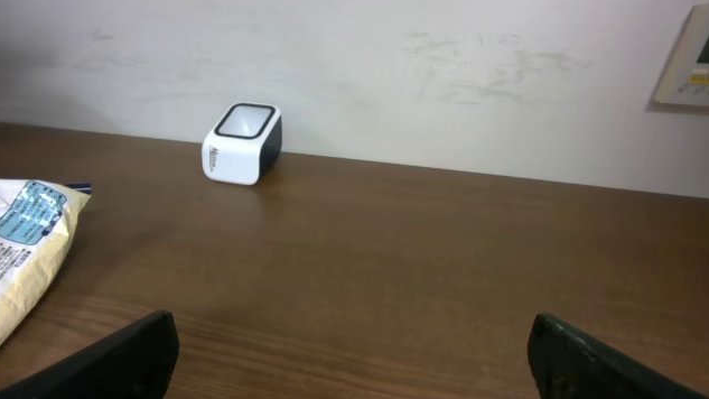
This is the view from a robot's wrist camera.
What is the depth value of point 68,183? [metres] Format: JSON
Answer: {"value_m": 0.51}
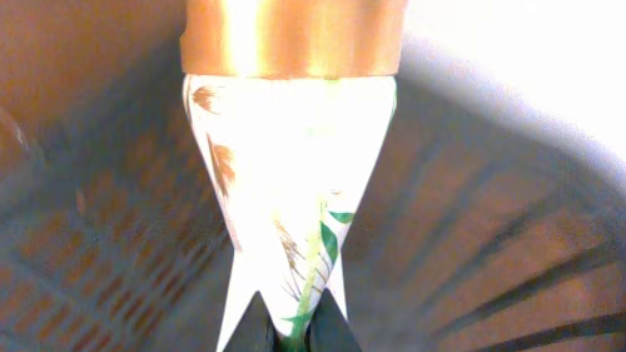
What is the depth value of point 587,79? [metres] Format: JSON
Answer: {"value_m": 0.44}
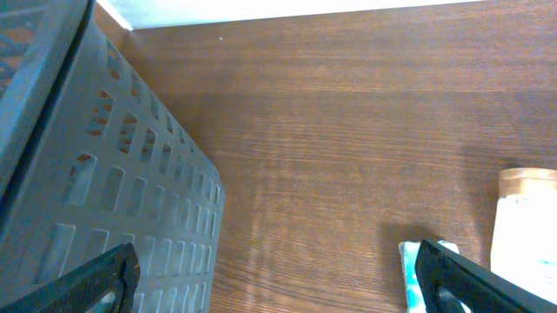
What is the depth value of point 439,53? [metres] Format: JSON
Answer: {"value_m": 0.38}
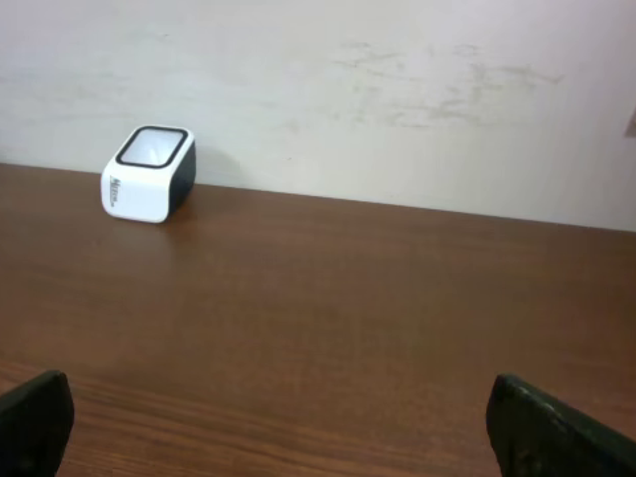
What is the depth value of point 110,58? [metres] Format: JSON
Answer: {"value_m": 0.57}
